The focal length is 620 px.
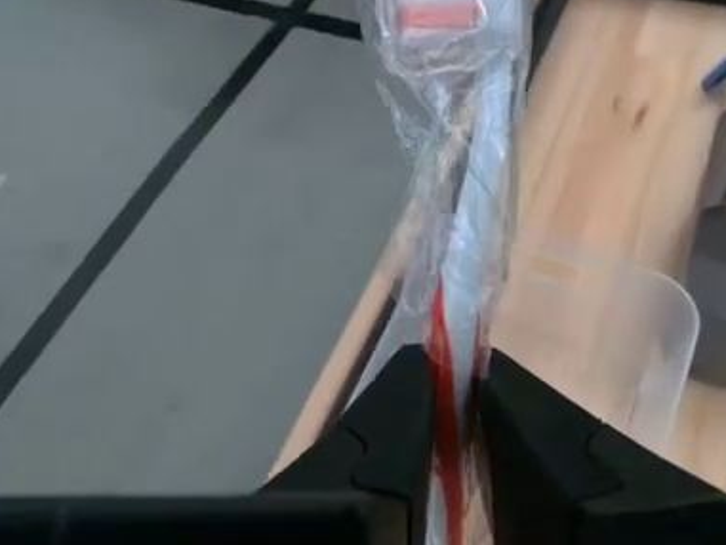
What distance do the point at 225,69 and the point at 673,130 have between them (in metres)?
1.565

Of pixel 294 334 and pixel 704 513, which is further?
pixel 294 334

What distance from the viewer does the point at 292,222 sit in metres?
1.460

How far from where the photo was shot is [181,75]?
5.863 feet

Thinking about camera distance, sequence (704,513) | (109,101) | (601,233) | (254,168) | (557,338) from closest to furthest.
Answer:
(704,513), (557,338), (601,233), (254,168), (109,101)

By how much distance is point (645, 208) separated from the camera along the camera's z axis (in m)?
0.384

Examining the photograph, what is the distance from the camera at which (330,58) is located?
1727 millimetres

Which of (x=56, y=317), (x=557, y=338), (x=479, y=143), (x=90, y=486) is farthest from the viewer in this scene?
(x=56, y=317)

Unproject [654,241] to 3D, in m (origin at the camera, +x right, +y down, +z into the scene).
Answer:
(0.180, -0.019, 0.371)

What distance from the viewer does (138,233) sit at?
1.518 m

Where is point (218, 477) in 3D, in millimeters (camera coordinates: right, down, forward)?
(-276, 392, 1196)

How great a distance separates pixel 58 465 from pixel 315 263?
2.171ft

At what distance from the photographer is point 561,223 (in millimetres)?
387

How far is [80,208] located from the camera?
1.589m

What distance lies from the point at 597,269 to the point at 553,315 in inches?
1.64

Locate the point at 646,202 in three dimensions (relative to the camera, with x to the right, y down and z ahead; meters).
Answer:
(0.182, -0.045, 0.385)

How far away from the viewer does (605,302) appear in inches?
13.90

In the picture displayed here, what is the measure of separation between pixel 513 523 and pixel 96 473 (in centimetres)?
133.5

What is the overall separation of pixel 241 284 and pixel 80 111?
80.4 centimetres

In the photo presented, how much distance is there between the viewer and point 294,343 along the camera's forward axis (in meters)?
1.305

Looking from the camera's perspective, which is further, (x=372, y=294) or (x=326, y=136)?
(x=326, y=136)

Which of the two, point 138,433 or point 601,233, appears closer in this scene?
point 601,233

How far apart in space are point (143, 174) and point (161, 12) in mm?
663
